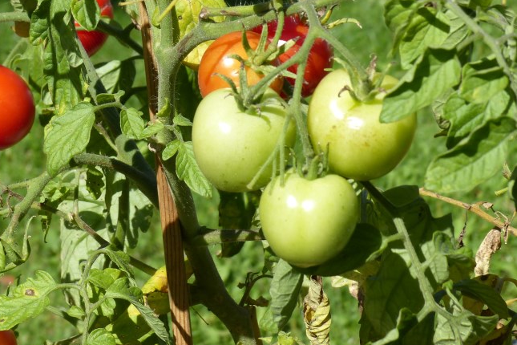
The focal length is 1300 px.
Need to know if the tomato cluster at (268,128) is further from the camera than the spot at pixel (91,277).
no
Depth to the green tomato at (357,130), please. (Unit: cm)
About 66.7 cm.
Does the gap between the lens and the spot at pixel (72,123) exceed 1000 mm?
no
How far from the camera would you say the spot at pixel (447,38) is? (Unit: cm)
Its depth is about 66.3 cm.
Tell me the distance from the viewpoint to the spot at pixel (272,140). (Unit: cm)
About 69.3 cm from the camera.
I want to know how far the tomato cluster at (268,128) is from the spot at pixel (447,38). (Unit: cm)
I'd say 10.4 cm.
